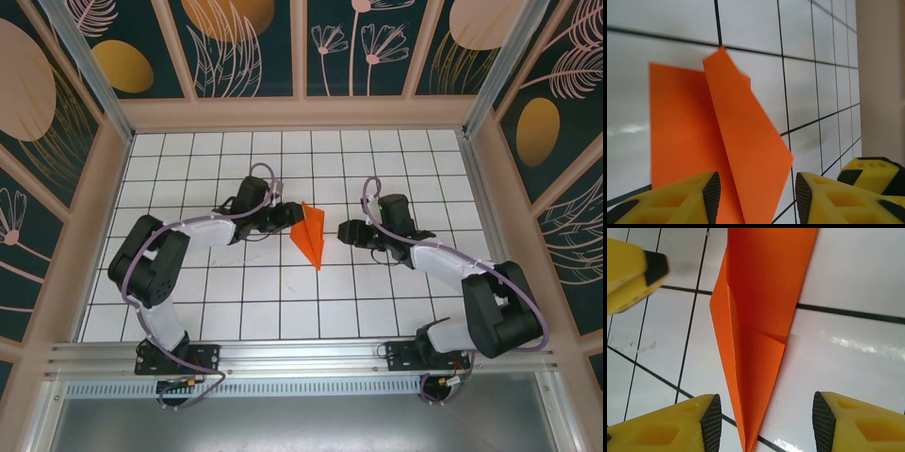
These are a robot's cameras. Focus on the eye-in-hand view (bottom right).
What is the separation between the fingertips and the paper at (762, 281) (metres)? 0.12 meters
